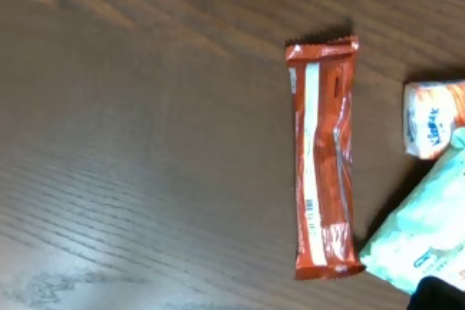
[request] would 9 cm of forward travel leave the gripper short of the teal packet
Options: No | Yes
[reply] Yes
[request] Quick one: lateral offset from the jaws to the brown-orange snack bar @ [322, 63]?
Options: left by 10.0 cm | right by 10.0 cm
[reply] right by 10.0 cm
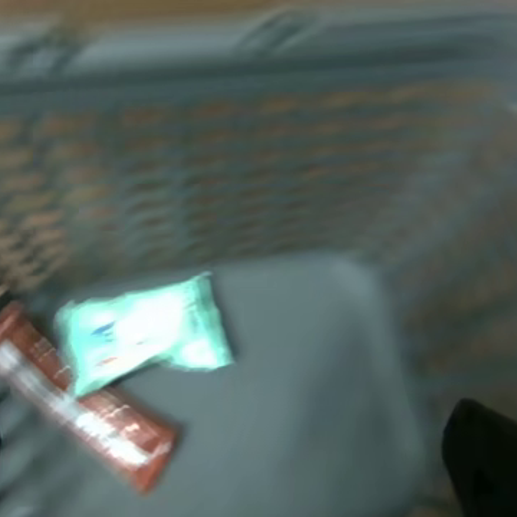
[request] would 30 cm of forward travel leave the gripper short of the teal packet
Options: No | Yes
[reply] No
[request] Quick one: lateral offset from the jaws to the brown-orange snack bar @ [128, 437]?
Options: left by 7.1 cm | right by 7.1 cm
[reply] left by 7.1 cm
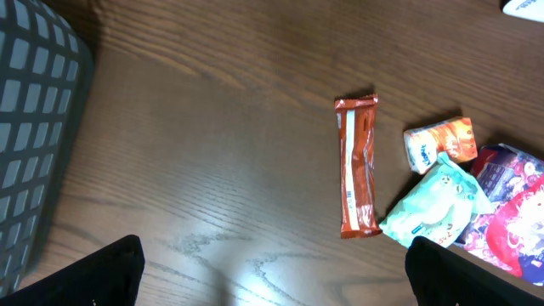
[request] would 20 cm of forward travel leave the gripper short of the brown-orange snack bar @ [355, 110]
Options: No | Yes
[reply] Yes
[request] Quick one: lateral offset from the jaws to the brown-orange snack bar?
Options: right by 10.1 cm | left by 10.1 cm
[reply] right by 10.1 cm
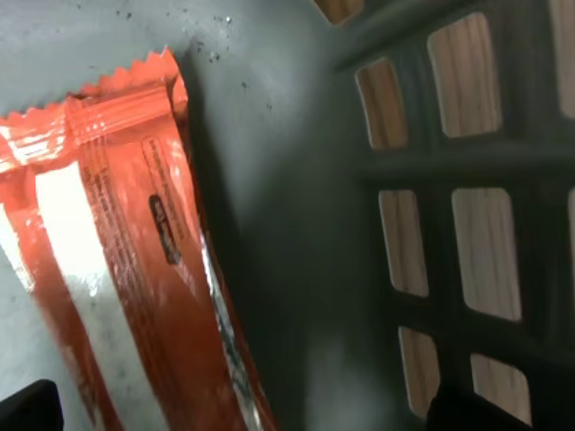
[request] would 3 cm of forward travel leave the gripper short of the brown-orange snack bar
Options: Yes | No
[reply] No
[request] Quick one: lateral offset from the jaws to the brown-orange snack bar?
Options: left by 3.3 cm | right by 3.3 cm
[reply] left by 3.3 cm
